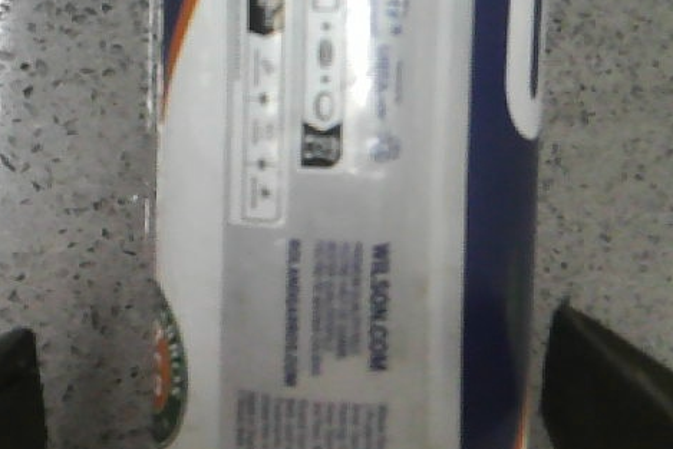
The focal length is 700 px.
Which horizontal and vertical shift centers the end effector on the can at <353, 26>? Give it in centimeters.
right: 0.5 cm and up: 5.9 cm
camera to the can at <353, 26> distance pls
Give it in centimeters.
~8.1 cm
